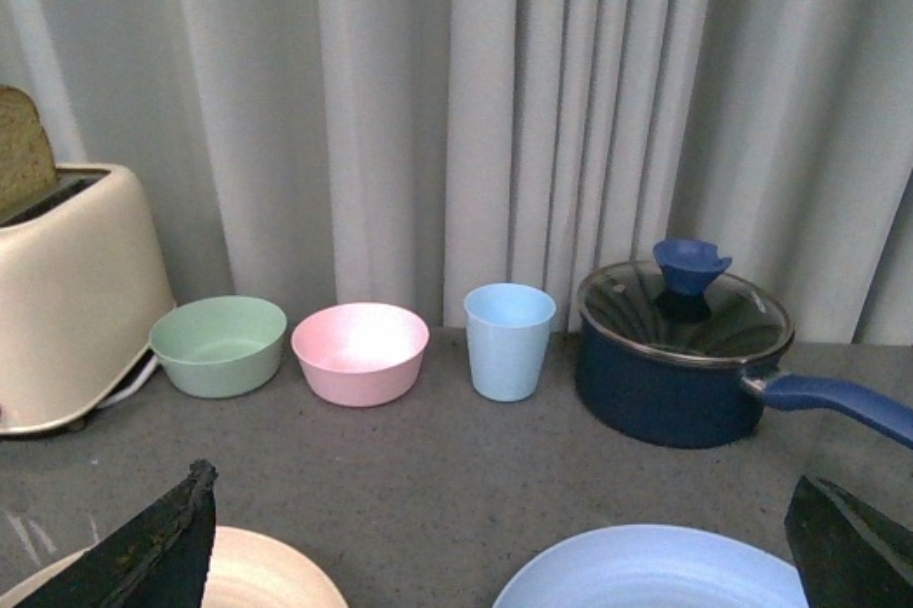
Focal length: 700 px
so is the long handle at pixel <783, 391> left of the tool tip or what
True or false? False.
How far past the fingertips, in the pointing direction, is the long handle at pixel <783, 391>? 323mm.
